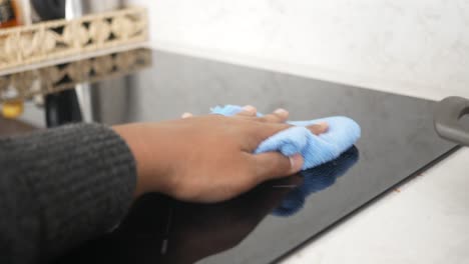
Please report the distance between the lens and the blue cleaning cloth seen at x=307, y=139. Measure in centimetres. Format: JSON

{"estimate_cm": 82.4}

